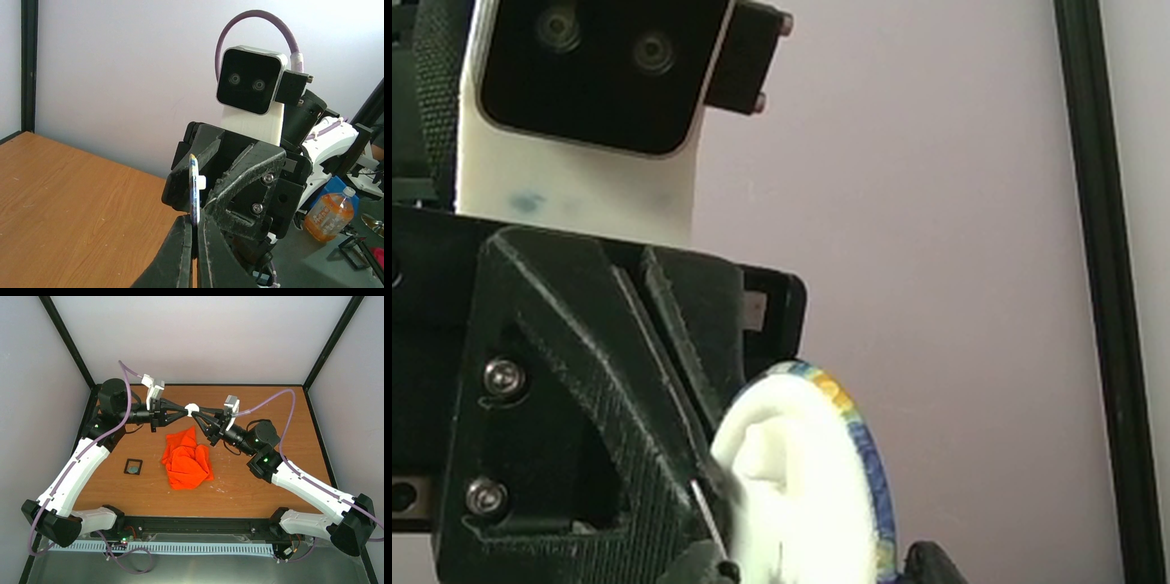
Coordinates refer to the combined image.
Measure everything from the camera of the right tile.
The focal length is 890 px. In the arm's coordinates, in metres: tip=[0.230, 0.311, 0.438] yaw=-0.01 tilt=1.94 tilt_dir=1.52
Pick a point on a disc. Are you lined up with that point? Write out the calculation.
Disc: at (810, 540)
Going straight down, the gripper lands at: (817, 576)
Gap right in the picture ≈ 0.000 m
Gap up in the picture ≈ -0.002 m
Picture right, in the arm's axes = (cos(yaw), sin(yaw)) = (cos(-0.01), sin(-0.01)) = (1.000, -0.010)
Picture up, in the arm's axes = (-sin(yaw), cos(yaw)) = (0.010, 1.000)
Move = gap right * picture right + gap up * picture up = 0.000 * (1.000, -0.010) + (-0.002) * (0.010, 1.000) = (0.000, -0.002) m
Target = tip + move = (0.230, 0.311) + (0.000, -0.002) = (0.230, 0.309) m
Length of the move = sqrt(0.000^2 + (-0.002)^2) = 0.002 m
Lined up (within 0.02 m)? 0.002 < 0.02, so yes
